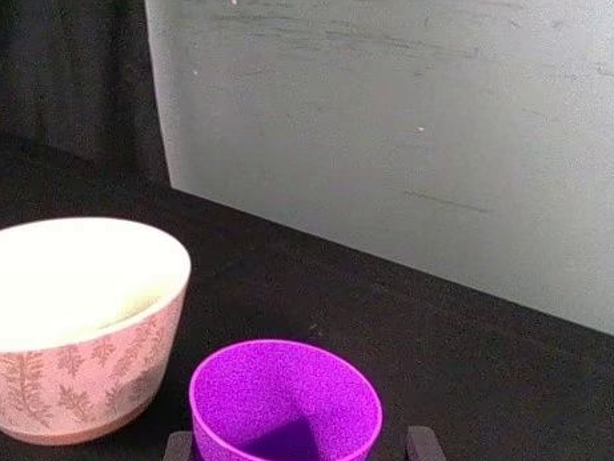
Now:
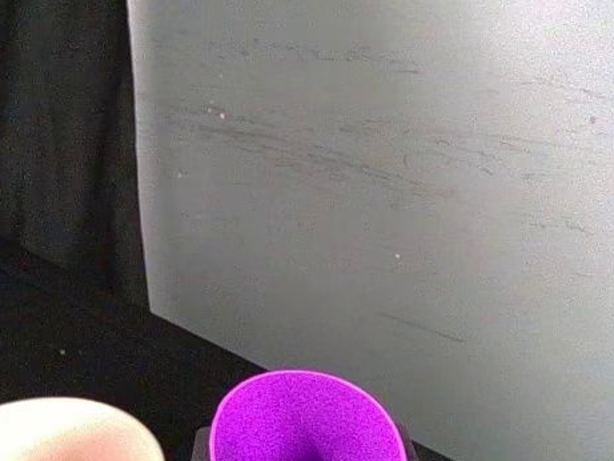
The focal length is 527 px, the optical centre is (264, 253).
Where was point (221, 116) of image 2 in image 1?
[233, 2]
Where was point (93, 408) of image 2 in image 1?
[119, 222]
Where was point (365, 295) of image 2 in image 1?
[388, 174]
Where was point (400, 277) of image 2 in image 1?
[423, 151]
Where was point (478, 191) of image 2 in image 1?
[504, 47]
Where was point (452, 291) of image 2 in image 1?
[477, 159]
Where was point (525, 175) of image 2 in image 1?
[554, 22]
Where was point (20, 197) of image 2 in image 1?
[38, 103]
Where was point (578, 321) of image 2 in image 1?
[610, 176]
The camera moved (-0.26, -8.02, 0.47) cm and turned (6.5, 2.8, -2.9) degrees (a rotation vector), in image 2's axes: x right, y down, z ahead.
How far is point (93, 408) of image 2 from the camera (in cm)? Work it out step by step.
In image 1: (119, 222)
Lens distortion: small
Corrected for the turn = (119, 222) rotated by (-6.5, -2.8, 2.9) degrees = (91, 274)
Disparity in y = 274 - 408 = -134 px
Pixels from centre = 274 - 253 = 21 px
Depth = (focal length × move down - pixels from centre × move ahead) / disparity = (527 × (-8.02) - 21 × 0.47) / (-134) = (-4226.54 - 9.87) / (-134) = -4236.41 / (-134) = 31.6 cm
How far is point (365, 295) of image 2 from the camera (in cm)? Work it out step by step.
In image 1: (388, 174)
Lens distortion: small
Corrected for the turn = (388, 174) rotated by (-6.5, -2.8, 2.9) degrees = (362, 240)
Disparity in y = 240 - 295 = -55 px
Pixels from centre = 240 - 253 = -13 px
Depth = (focal length × move down - pixels from centre × move ahead) / disparity = (527 × (-8.02) - (-13) × 0.47) / (-55) = (-4226.54 - (-6.11)) / (-55) = -4220.43 / (-55) = 76.7 cm
